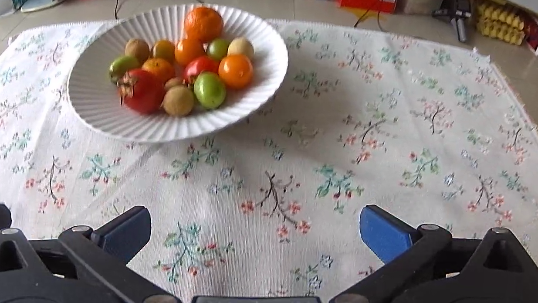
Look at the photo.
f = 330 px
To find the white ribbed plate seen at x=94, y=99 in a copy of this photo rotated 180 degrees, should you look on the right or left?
right
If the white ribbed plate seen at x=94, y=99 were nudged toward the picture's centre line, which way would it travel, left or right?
right
